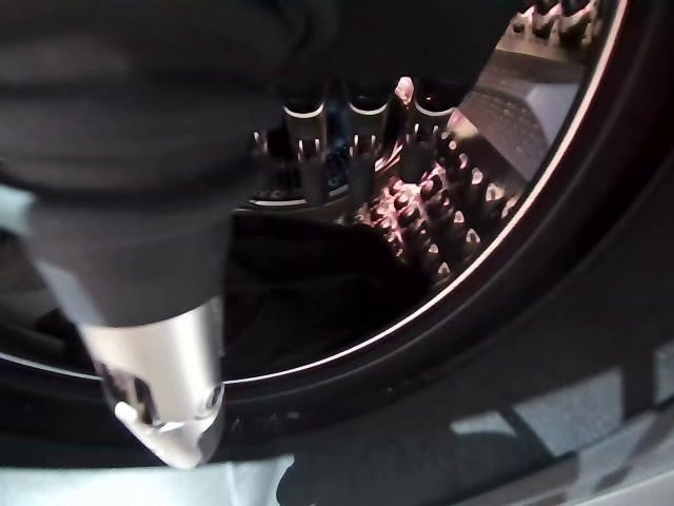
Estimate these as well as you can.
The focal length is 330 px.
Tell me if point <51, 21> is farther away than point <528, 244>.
nope

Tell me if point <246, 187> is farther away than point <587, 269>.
nope

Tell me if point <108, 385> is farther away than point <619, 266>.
nope

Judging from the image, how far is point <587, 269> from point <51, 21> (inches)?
6.7

